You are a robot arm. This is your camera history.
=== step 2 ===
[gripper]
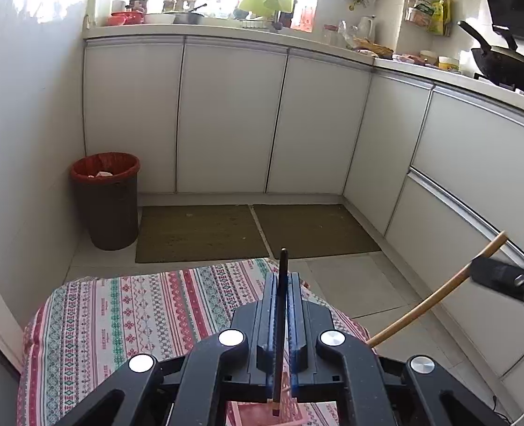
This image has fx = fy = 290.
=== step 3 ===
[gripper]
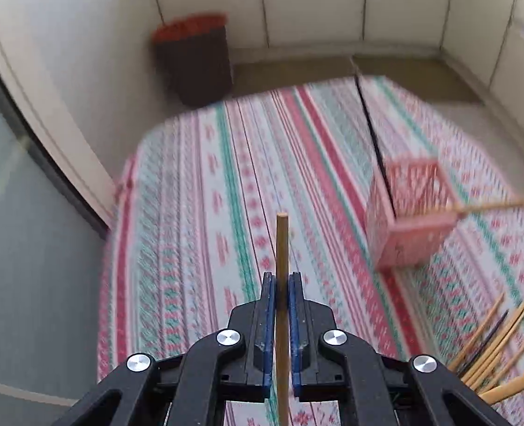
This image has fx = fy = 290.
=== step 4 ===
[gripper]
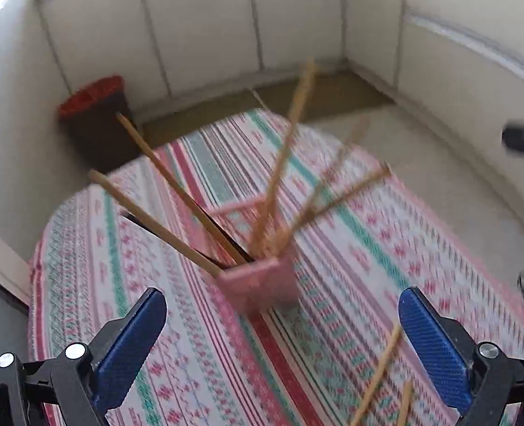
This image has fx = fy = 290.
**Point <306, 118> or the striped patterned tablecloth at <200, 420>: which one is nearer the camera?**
striped patterned tablecloth at <200, 420>

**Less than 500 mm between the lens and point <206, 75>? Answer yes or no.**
no

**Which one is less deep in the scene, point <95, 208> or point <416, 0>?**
point <95, 208>

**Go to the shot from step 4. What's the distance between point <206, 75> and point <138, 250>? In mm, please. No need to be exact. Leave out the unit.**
949

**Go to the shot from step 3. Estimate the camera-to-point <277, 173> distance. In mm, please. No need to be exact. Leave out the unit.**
399

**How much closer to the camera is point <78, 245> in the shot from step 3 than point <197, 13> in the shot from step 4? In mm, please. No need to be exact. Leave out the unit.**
540

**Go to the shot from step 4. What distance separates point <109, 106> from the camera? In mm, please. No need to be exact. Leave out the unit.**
800

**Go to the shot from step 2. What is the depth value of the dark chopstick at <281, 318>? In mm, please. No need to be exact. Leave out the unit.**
97

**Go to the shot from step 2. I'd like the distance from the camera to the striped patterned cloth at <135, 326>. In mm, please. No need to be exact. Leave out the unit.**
437

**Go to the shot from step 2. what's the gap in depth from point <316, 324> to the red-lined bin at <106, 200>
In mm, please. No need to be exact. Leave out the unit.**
781

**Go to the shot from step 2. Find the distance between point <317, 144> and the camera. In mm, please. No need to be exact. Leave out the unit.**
1255

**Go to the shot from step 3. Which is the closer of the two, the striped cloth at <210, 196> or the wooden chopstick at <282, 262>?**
wooden chopstick

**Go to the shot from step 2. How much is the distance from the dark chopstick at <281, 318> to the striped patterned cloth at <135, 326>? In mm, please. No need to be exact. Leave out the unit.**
440

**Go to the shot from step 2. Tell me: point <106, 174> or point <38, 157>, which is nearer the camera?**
point <38, 157>

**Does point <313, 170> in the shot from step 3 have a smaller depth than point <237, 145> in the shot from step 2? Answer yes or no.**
yes

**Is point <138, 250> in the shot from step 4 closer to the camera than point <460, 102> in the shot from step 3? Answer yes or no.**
yes

